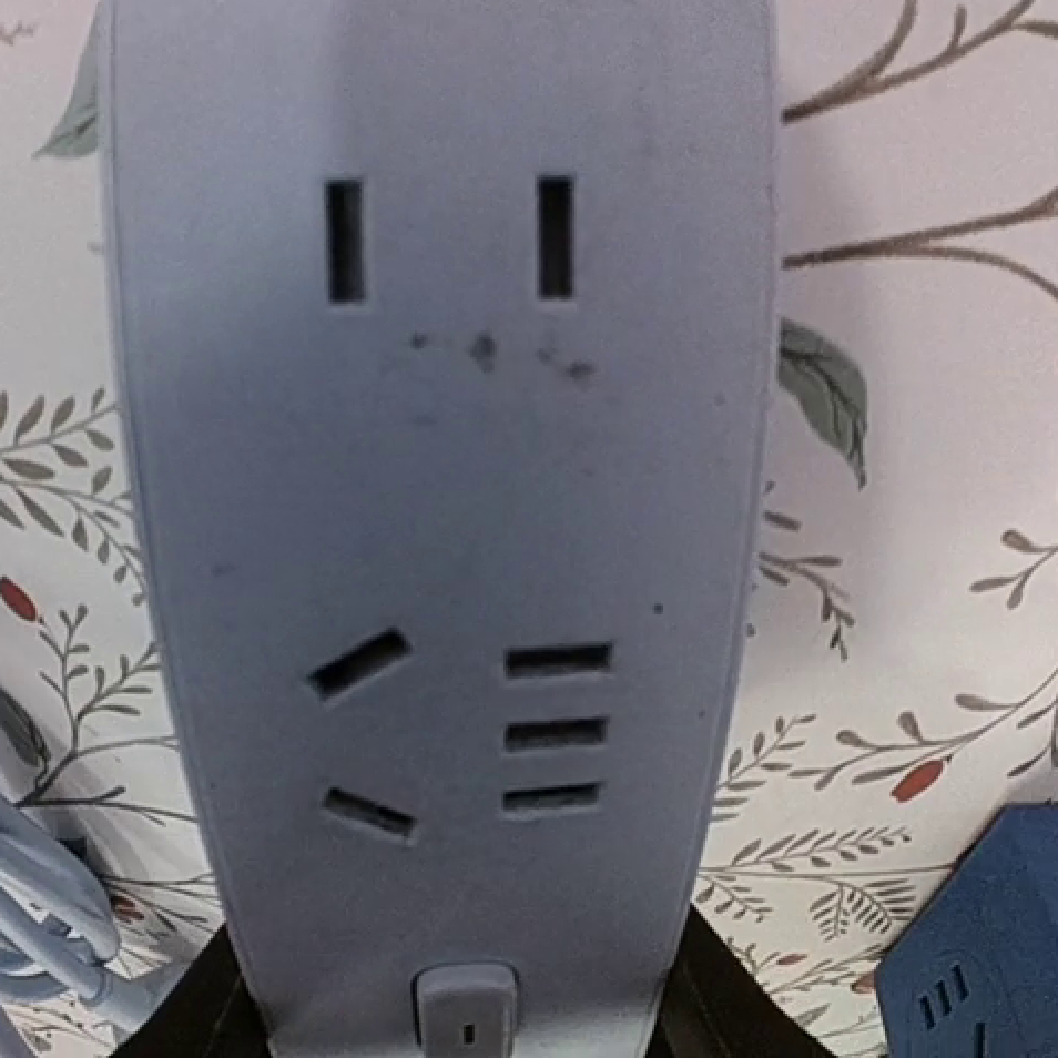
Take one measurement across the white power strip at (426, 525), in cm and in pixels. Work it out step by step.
True size ≈ 4.1 cm
Endpoints: (143, 525), (755, 525)
Size in the image = 755 − 143 = 612 px
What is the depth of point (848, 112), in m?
0.067
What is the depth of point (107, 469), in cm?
9.9
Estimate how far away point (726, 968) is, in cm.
6.6
